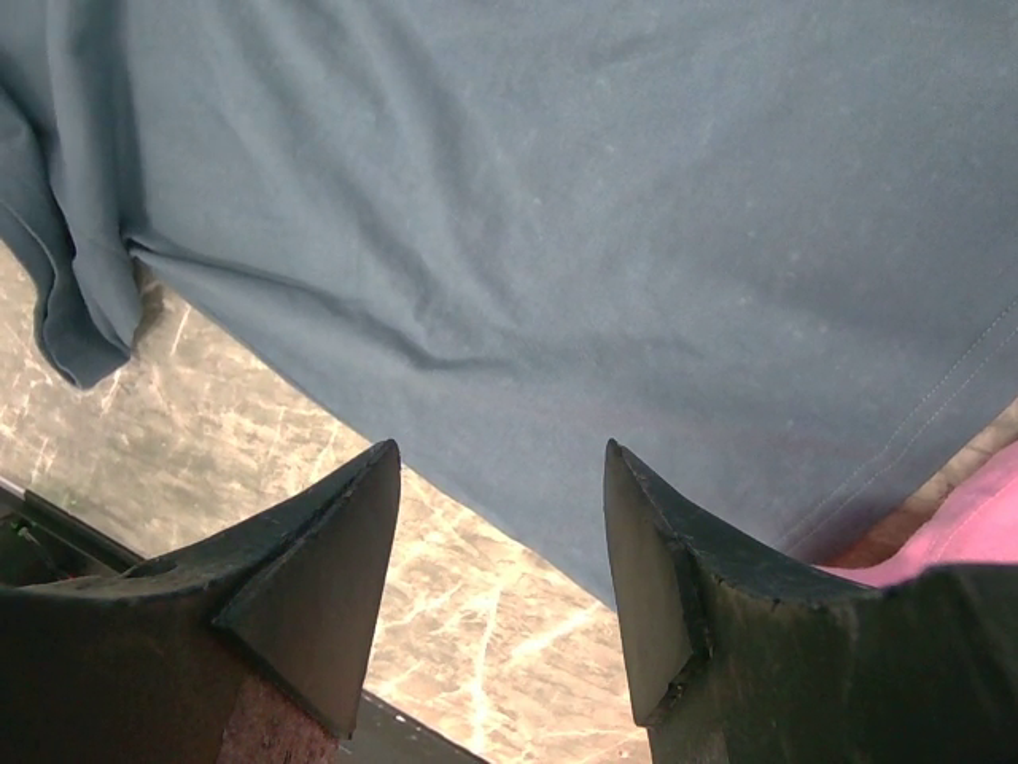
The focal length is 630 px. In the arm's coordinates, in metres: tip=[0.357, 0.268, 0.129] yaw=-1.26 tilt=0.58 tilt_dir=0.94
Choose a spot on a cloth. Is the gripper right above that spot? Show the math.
Cloth: pixel (525, 231)
Where the gripper would land: (615, 317)
Gap right in the image ≈ -0.037 m
Gap up in the image ≈ 0.032 m
Image right, in the arm's axes = (cos(yaw), sin(yaw)) = (cos(-1.26), sin(-1.26)) = (0.306, -0.952)
Image up, in the arm's axes = (-sin(yaw), cos(yaw)) = (0.952, 0.306)
Move = gap right · image right + gap up · image up = -0.037 · (0.306, -0.952) + 0.032 · (0.952, 0.306) = (0.019, 0.045) m
Target = tip + move = (0.357, 0.268) + (0.019, 0.045) = (0.376, 0.313) m
Distance to move = √(0.019² + 0.045²) = 0.049 m
Lined up (within 0.02 m)? 0.049 ≥ 0.02, so no
